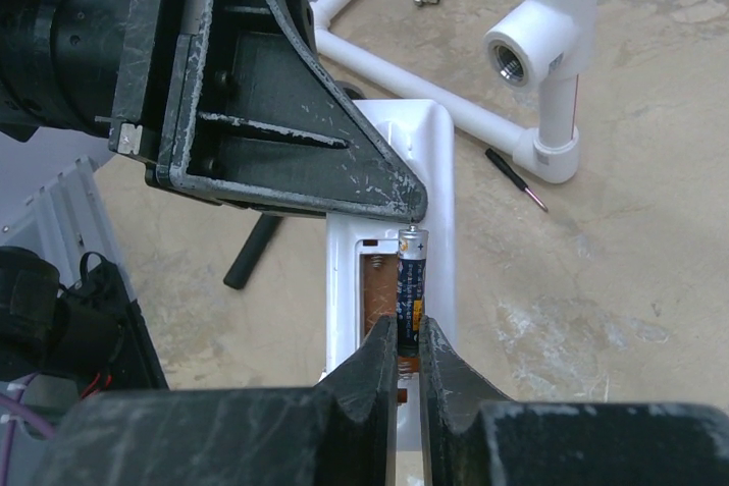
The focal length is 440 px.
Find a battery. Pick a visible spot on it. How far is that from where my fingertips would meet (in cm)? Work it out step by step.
Where the fingertips would meet: pixel (410, 329), depth ≈ 14.8 cm
Battery: pixel (412, 236), depth ≈ 14.0 cm
Forward = object depth - fingertip depth = 14.0 - 14.8 = -0.8 cm
Right of the fingertips ≈ 0.1 cm
Down from the fingertips ≈ -3.0 cm
Total distance = sqrt(forward^2 + right^2 + down^2) = sqrt((-0.8)^2 + 0.1^2 + (-3.0)^2) = 3.1 cm
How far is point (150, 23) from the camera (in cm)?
13.9
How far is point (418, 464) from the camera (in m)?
0.305
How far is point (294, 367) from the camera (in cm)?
36.4
